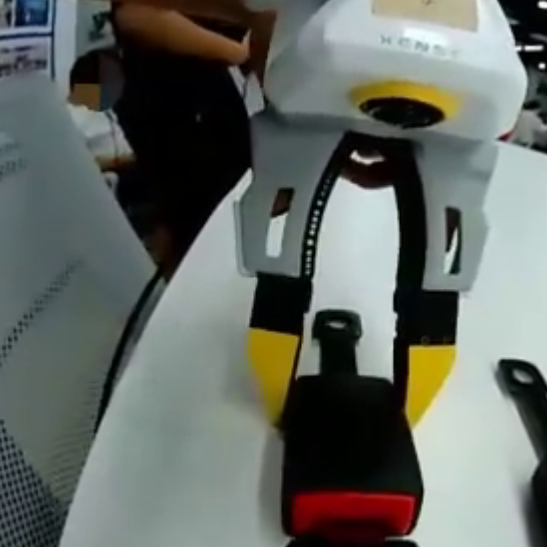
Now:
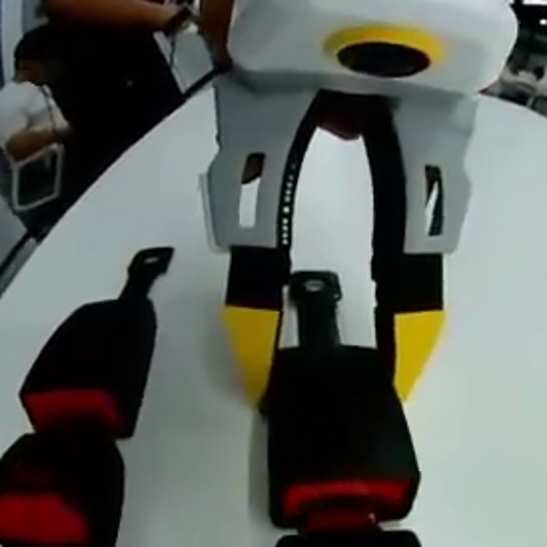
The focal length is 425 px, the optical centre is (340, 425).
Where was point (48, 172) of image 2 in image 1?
hidden
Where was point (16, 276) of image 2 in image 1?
[153, 316]
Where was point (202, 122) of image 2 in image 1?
hidden
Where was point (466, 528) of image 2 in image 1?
out of view
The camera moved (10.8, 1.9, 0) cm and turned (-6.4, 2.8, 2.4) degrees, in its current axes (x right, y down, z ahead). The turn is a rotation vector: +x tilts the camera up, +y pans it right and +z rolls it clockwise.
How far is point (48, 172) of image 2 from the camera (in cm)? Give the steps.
Same point in image 1: hidden, so can't triangulate
Depth by eye ~ 117.5 cm
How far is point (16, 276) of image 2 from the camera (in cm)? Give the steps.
Same point in image 1: (153, 316)
Lens distortion: too large to triangulate
Depth by eye ~ 24.0 cm
